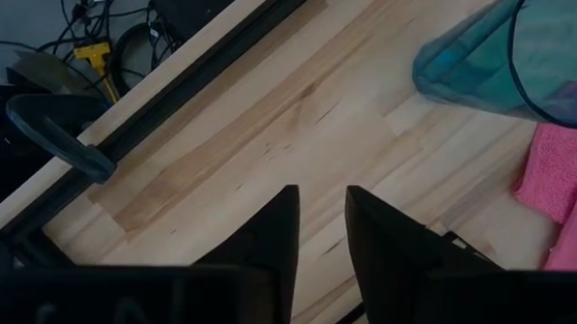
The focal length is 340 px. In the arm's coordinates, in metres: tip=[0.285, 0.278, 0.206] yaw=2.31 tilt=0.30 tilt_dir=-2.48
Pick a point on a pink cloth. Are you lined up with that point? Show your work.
Pink cloth: at (573, 182)
Going straight down, the gripper lands at: (302, 154)
Error right in the picture ~ 0.273 m
Error up in the picture ~ -0.031 m
Picture right, in the arm's axes = (cos(yaw), sin(yaw)) = (cos(2.31), sin(2.31)) = (-0.674, 0.739)
Picture up, in the arm's axes = (-sin(yaw), cos(yaw)) = (-0.739, -0.674)
Move = error right * picture right + error up * picture up = 0.273 * (-0.674, 0.739) + (-0.031) * (-0.739, -0.674) = (-0.161, 0.223) m
Goal = tip + move = (0.285, 0.278) + (-0.161, 0.223) = (0.124, 0.501) m
Distance to move = sqrt((-0.161)**2 + 0.223**2) = 0.275 m
Lined up (within 0.02 m)? 0.275 >= 0.02, so no
